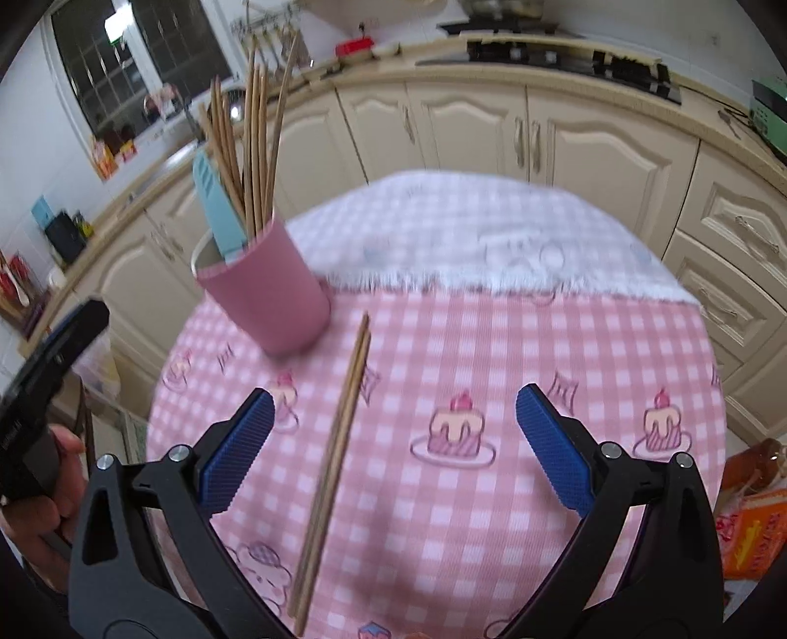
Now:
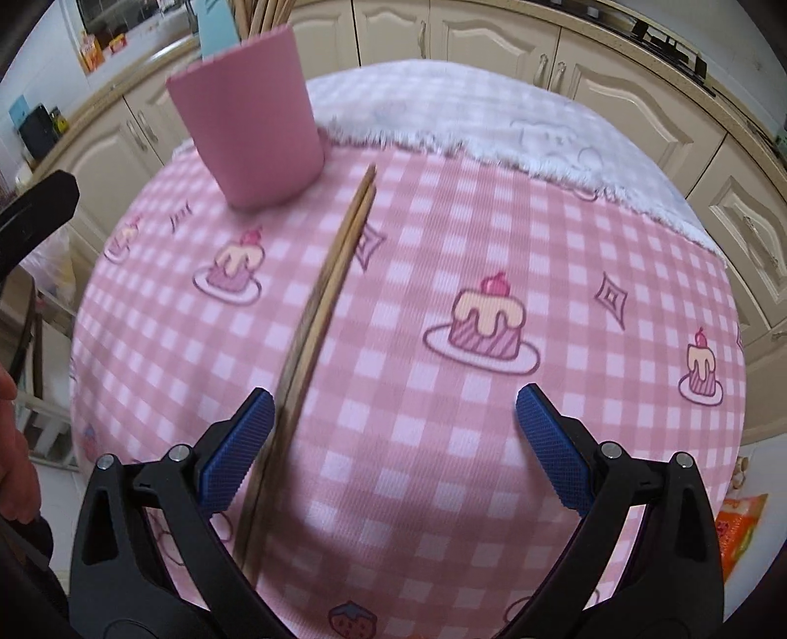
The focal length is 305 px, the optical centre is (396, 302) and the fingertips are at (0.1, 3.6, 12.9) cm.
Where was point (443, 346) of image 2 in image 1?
[424, 452]
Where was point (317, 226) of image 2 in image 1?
[331, 370]
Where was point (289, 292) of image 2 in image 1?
[318, 422]
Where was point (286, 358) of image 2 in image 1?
[320, 467]
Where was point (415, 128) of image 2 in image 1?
[397, 266]
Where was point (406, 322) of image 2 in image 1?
[398, 438]
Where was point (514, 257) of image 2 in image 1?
[476, 376]
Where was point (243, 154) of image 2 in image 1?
[267, 324]
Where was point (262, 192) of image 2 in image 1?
[287, 345]
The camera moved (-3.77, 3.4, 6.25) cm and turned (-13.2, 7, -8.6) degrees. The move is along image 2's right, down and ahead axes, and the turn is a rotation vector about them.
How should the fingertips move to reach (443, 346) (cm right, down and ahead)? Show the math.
Match in image 1: (424, 452)
Lens distortion: small
Corrected for the turn = (424, 452) rotated by (13.2, -7, 8.6) degrees = (370, 372)
Disparity in x = 370 - 443 = -73 px
Pixels from centre = 370 - 396 = -26 px
Depth = (focal length × move right - pixels from centre × move ahead) / disparity = (305 × (-3.77) - (-26) × 6.25) / (-73) = (-1149.85 - (-162.5)) / (-73) = -987.35 / (-73) = 13.5 cm
Right of the camera = (x - centre x) × depth / focal length = (443 - 396) × 13.5 / 305 = 2.1 cm
Down from the camera = (y - centre y) × depth / focal length = (346 - 302) × 13.5 / 305 = 1.9 cm
Offset = (right, down, depth) - fingertips = (2.1, 1.9, 13.5) - (0.1, 3.6, 12.9) = (2.0, -1.7, 0.6) cm
Is that point where the fingertips would close? maybe
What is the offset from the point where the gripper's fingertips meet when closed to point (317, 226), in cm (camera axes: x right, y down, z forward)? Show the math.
Match in image 1: (331, 370)
Lens distortion: too large to triangulate
Estimated depth ≈ 17.1 cm
Right of the camera ≈ -4.6 cm
Down from the camera ≈ -4.5 cm
Offset = (right, down, depth) - fingertips = (-4.6, -4.5, 17.1) - (0.1, 3.6, 12.9) = (-4.7, -8.1, 4.2) cm
Is that point where the fingertips would close? no
